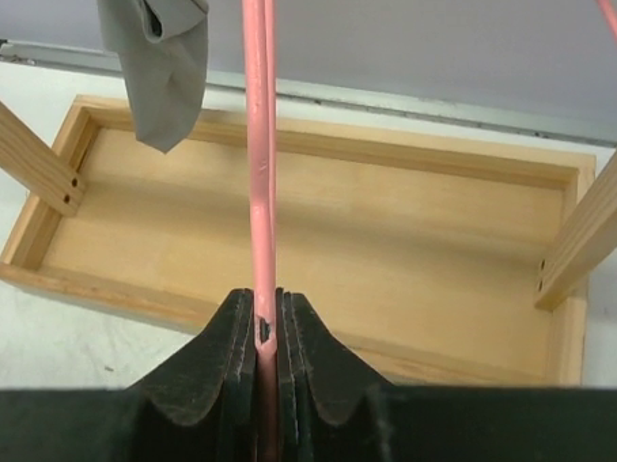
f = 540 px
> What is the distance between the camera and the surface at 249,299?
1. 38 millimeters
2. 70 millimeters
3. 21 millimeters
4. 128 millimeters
4.
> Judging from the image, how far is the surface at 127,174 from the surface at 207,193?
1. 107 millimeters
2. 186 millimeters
1.
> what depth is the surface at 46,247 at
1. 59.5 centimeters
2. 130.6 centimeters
1.
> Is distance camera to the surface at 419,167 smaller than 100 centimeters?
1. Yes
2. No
1.
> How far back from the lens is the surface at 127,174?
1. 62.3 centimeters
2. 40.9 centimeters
1.
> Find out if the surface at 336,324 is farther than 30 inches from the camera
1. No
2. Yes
1.
